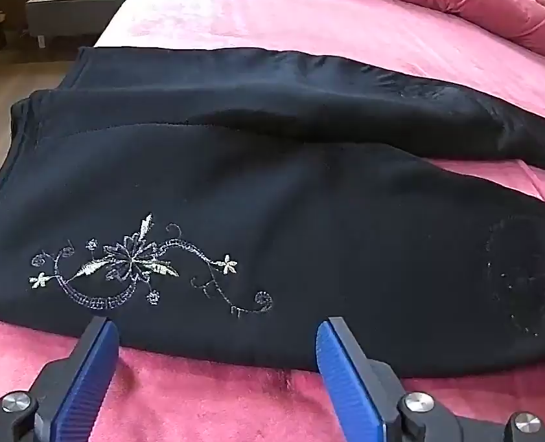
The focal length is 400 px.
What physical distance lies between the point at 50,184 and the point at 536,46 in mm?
1330

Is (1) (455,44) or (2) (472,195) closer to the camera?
(2) (472,195)

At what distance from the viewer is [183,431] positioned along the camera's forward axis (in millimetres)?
171

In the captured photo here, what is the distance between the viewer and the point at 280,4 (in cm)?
66.3

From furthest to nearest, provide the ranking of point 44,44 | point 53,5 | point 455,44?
point 44,44, point 53,5, point 455,44

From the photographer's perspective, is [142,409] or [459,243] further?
[459,243]

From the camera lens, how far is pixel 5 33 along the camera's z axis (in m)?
1.34

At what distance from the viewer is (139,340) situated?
0.20 m

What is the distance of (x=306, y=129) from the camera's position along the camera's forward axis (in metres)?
0.36

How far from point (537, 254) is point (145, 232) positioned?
335 mm

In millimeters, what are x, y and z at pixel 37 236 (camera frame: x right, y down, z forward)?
(-159, 11, 237)

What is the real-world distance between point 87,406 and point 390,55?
0.61 meters

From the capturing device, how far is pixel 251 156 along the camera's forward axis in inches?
12.91

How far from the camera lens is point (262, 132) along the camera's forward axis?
0.35 metres

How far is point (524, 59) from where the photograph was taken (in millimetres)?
861

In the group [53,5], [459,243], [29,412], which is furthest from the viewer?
[53,5]

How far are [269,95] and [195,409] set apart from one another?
290mm

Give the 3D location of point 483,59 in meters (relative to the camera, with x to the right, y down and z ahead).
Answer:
(0.455, -0.331, 0.706)

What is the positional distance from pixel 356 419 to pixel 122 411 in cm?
14.1

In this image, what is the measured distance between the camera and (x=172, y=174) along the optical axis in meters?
0.30

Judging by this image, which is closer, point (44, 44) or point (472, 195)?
point (472, 195)

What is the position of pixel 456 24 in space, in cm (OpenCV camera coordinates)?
(51.3, -51.6, 89.5)

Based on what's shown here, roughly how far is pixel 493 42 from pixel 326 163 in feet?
2.92
